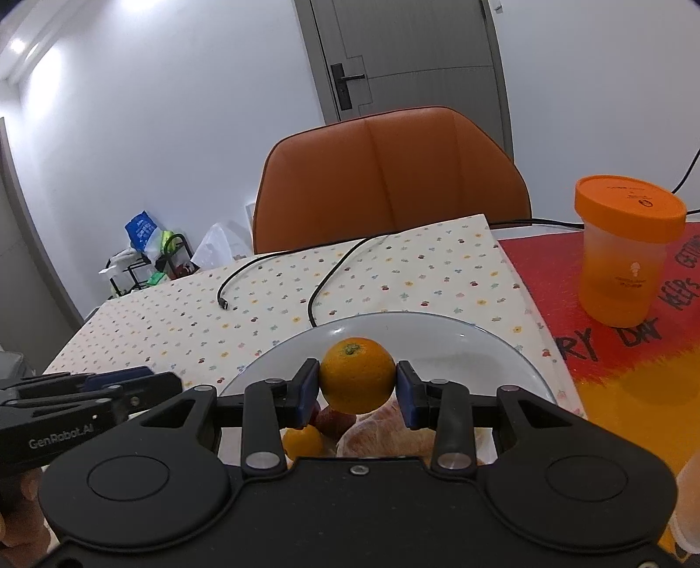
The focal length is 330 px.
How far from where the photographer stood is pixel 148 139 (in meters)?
1.442

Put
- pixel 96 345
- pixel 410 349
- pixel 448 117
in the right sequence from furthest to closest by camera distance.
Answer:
1. pixel 448 117
2. pixel 96 345
3. pixel 410 349

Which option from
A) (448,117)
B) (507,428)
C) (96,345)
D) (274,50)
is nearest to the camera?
(507,428)

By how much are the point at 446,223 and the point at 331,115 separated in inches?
48.84

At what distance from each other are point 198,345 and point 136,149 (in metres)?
1.849

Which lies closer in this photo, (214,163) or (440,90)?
(440,90)

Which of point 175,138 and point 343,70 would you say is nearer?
point 343,70

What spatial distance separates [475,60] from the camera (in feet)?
3.882

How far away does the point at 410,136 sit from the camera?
53.6 cm

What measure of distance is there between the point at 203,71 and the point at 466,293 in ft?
5.659

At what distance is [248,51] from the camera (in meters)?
1.211

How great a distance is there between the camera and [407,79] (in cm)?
127.2

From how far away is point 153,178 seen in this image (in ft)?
5.163

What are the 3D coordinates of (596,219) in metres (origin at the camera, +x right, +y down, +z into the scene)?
(0.168, -0.049, 0.183)

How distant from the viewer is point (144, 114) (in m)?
1.360

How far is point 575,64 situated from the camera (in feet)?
2.124

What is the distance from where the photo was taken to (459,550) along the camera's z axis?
0.034 metres

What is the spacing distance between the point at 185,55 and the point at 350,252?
1.676 m

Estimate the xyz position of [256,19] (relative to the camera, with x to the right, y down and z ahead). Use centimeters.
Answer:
(-49.6, -130.5, 111.3)

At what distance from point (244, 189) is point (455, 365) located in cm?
166.4

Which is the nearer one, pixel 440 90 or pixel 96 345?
pixel 96 345

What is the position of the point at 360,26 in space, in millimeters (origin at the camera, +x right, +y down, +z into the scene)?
(4, -1201, 1137)

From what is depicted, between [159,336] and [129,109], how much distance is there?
183.4cm
